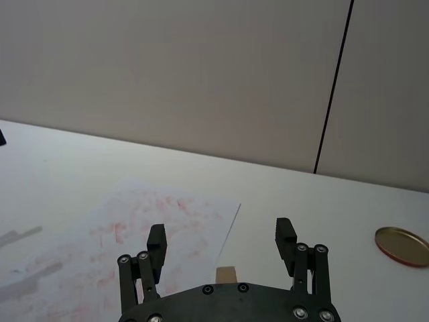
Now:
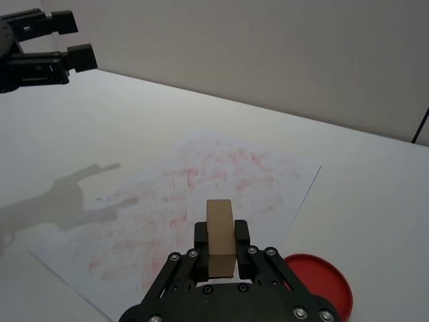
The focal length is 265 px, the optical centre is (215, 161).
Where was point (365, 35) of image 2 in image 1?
[264, 89]
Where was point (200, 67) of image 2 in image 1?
[126, 118]
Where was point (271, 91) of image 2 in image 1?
[194, 137]
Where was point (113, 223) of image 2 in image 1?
[34, 295]
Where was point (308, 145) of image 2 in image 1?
[229, 185]
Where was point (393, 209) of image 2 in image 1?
[300, 236]
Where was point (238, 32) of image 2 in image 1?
[159, 86]
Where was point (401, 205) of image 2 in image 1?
[306, 232]
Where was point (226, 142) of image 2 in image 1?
[153, 191]
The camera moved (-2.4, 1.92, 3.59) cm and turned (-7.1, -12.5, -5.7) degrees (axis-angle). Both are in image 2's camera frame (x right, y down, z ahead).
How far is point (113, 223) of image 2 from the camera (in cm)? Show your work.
Same point in image 1: (34, 295)
Lens distortion: small
Corrected for the turn = (34, 295) rotated by (7.1, 12.5, 5.7) degrees = (106, 231)
Shift in y = 231 − 223 = 8 px, too small to triangulate
Estimated depth ≈ 27.8 cm
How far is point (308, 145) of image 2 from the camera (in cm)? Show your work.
Same point in image 1: (229, 185)
Lens distortion: small
Corrected for the turn = (229, 185) rotated by (7.1, 12.5, 5.7) degrees = (287, 157)
Shift in x = 287 − 308 = -21 px
Pixels from centre = 287 − 215 = 72 px
Depth = (focal length × move right − pixels from centre × move ahead) / shift = (265 × (-2.4) − 72 × 3.59) / (-21) = (-636 − 258.48) / (-21) = -894.48 / (-21) = 42.6 cm
